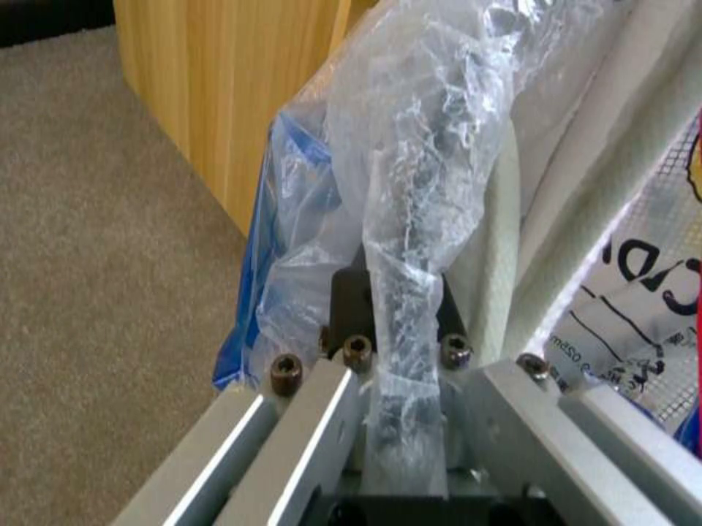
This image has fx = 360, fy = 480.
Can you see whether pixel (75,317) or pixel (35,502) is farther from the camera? pixel (75,317)
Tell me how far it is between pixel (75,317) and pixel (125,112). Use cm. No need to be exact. about 30 centimeters
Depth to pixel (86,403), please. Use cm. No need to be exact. about 35 centimeters
